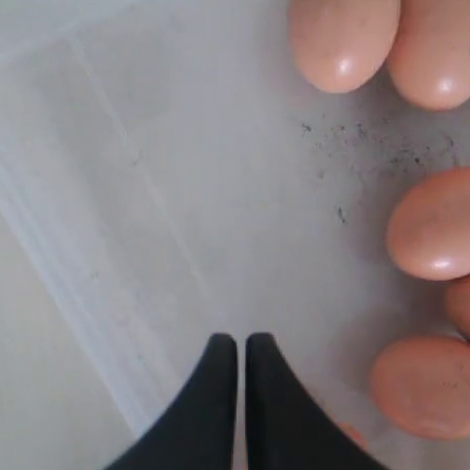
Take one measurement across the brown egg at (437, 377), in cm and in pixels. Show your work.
Actual size ≈ 4.1 cm
Edge pixels: (437, 335), (437, 437)
Apparent size = 437 - 335 = 102 px
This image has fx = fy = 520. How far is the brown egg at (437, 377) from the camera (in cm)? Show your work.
Distance from the camera = focal length × actual size / apparent size = 520 × 4.1 / 102 = 20.9 cm
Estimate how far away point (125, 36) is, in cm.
21.3
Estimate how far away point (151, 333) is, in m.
0.221
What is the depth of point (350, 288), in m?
0.244
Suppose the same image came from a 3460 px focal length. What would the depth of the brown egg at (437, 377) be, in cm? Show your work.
Distance from the camera = focal length × actual size / apparent size = 3460 × 4.1 / 102 = 139.1 cm
